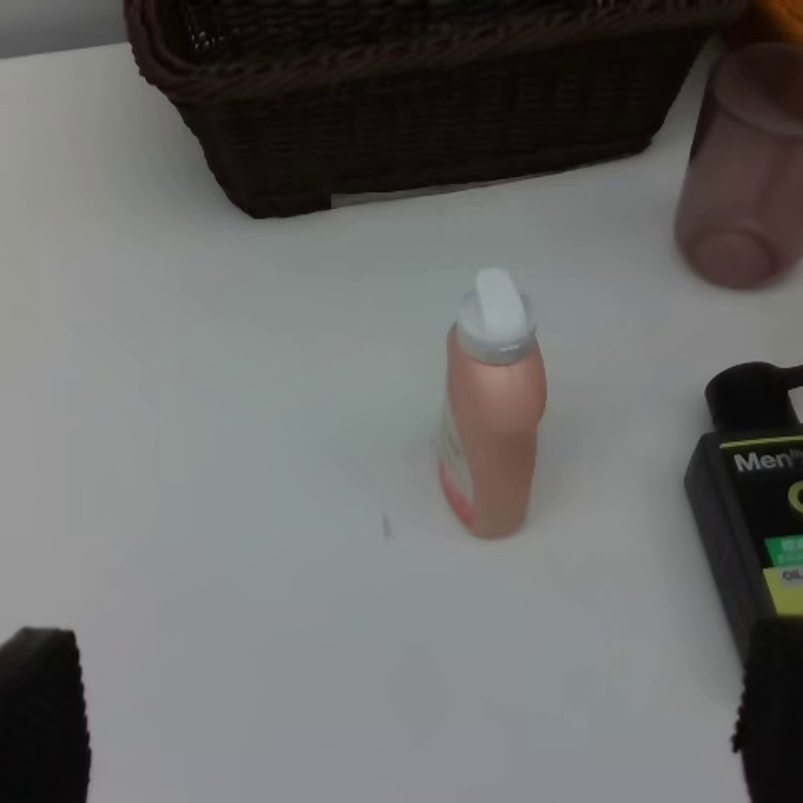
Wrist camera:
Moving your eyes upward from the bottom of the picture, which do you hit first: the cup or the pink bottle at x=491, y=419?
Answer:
the pink bottle
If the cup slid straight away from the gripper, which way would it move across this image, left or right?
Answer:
right
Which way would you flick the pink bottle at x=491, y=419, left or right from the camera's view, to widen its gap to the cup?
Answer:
left
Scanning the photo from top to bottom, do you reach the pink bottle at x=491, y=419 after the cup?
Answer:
yes
